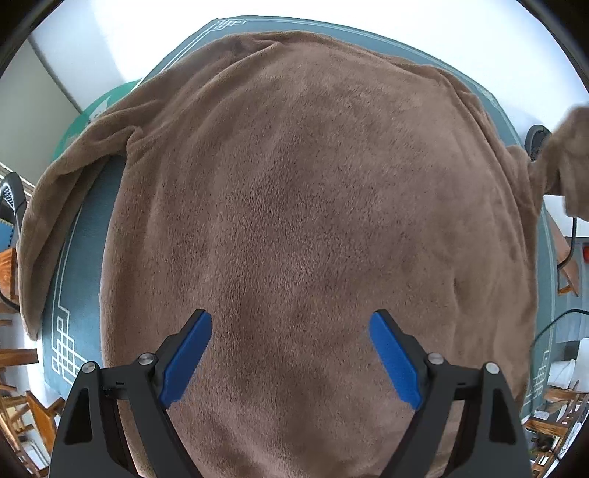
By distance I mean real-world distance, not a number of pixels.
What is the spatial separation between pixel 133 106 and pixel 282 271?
0.26 meters

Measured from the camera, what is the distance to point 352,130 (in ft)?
0.57

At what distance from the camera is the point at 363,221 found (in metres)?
0.15

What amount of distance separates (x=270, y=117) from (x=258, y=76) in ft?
0.25

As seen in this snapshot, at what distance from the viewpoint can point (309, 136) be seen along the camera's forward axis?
166mm

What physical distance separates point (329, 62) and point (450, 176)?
0.631 feet

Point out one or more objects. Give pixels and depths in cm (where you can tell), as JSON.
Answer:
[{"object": "brown fleece garment", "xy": [295, 184], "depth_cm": 15.3}, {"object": "teal mat", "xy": [87, 235]}]

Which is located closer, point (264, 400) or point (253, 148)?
point (264, 400)

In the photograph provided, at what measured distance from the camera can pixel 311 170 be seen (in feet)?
0.52

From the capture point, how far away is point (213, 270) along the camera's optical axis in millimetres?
134

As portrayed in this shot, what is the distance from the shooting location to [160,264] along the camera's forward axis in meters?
0.13

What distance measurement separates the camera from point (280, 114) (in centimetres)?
17.1

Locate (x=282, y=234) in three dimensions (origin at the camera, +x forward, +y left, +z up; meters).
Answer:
(0.140, 0.006, 0.009)

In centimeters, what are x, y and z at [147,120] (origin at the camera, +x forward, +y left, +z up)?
(16.9, 14.9, 13.2)

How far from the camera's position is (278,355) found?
4.90 inches

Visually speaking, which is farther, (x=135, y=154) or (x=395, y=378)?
(x=135, y=154)

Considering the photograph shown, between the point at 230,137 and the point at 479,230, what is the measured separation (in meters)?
0.23

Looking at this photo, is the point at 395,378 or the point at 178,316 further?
the point at 178,316
